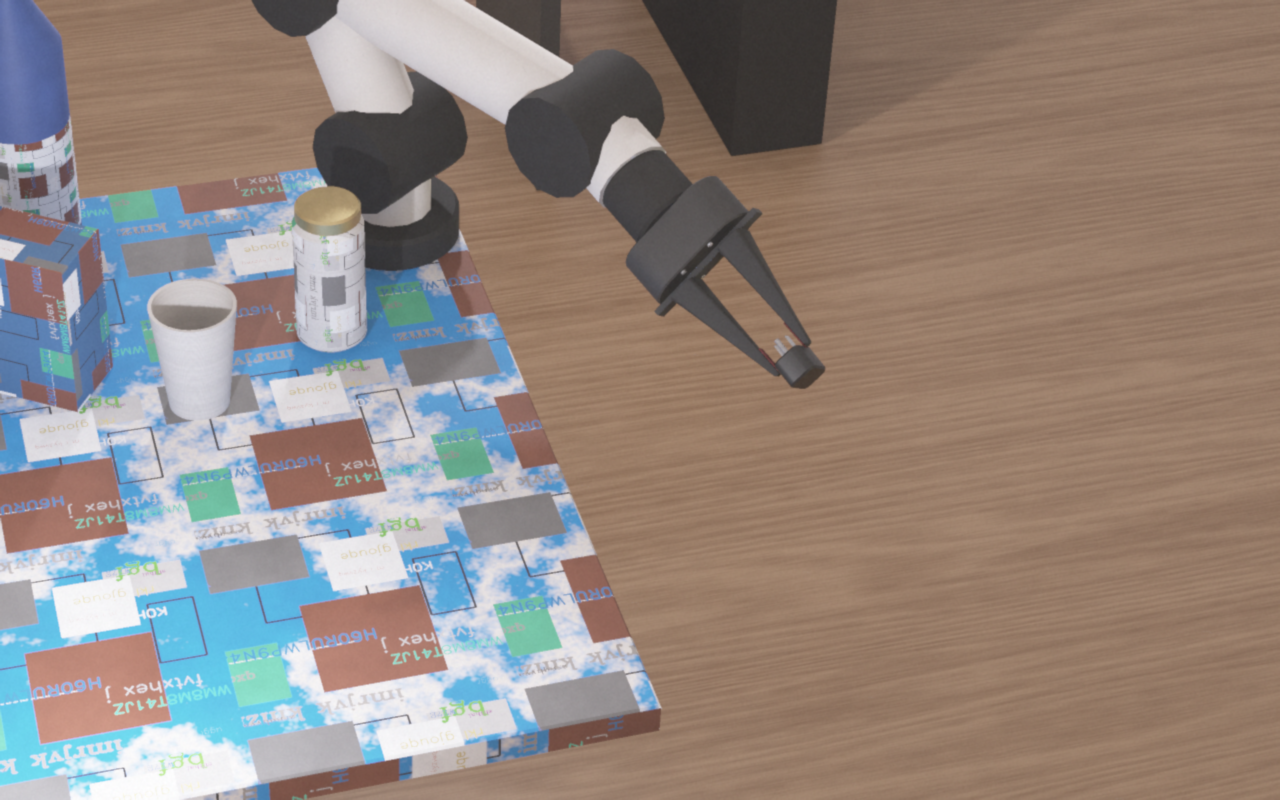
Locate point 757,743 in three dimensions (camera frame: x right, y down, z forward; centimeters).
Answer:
(14.8, 43.3, 333.2)

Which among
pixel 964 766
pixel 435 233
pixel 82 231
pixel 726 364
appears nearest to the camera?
pixel 82 231

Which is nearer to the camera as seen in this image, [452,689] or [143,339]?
[452,689]

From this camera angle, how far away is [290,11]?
237.9 cm

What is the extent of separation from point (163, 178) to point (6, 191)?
6.075ft

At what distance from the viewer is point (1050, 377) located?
392.9cm

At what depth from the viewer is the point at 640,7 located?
4.69 meters

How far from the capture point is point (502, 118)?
236.4 centimetres

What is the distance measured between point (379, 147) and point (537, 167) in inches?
6.01

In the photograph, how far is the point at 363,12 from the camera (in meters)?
2.37

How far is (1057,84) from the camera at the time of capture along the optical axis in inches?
179.30

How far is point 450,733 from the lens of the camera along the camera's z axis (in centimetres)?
203.7

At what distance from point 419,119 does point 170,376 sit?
0.35m

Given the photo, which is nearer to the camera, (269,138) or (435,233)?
(435,233)

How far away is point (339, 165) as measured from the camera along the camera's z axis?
2.45 meters

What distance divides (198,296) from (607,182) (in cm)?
37.0

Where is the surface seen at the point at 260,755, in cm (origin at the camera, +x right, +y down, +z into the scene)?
(-28.9, 27.1, 201.1)
